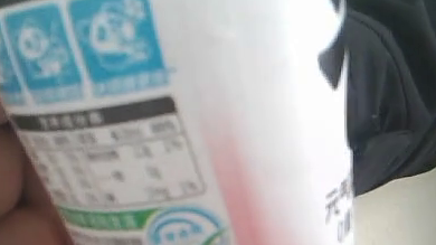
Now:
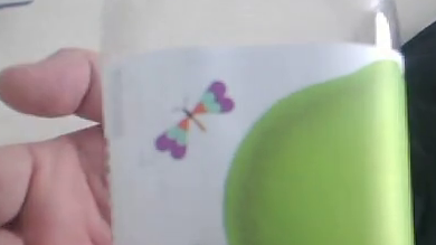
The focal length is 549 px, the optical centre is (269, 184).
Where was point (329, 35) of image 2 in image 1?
out of view
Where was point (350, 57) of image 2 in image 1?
out of view
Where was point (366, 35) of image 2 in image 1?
out of view
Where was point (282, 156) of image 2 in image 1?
out of view
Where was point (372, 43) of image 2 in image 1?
out of view
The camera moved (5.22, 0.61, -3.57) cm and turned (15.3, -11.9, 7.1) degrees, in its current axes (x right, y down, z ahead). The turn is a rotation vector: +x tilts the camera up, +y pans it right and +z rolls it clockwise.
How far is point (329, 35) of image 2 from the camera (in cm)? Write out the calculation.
In image 1: out of view, so can't triangulate
Depth ~ 9.5 cm
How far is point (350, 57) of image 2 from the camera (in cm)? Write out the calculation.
In image 1: out of view, so can't triangulate
Depth ~ 9.5 cm
